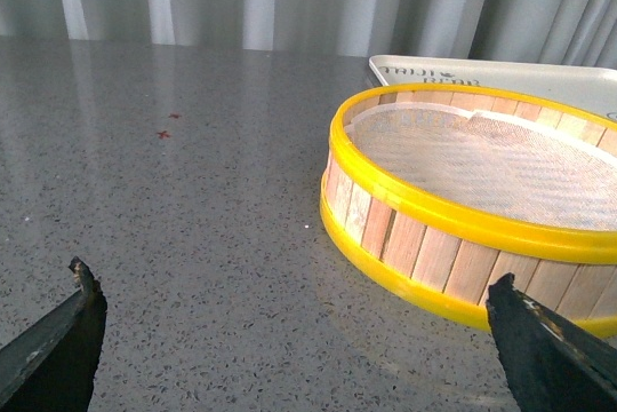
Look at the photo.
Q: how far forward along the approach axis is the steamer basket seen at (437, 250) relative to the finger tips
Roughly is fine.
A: 115 millimeters
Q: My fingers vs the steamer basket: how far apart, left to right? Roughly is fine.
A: 87 millimeters to the right
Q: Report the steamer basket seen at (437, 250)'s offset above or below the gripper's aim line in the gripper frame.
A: 70 millimeters down
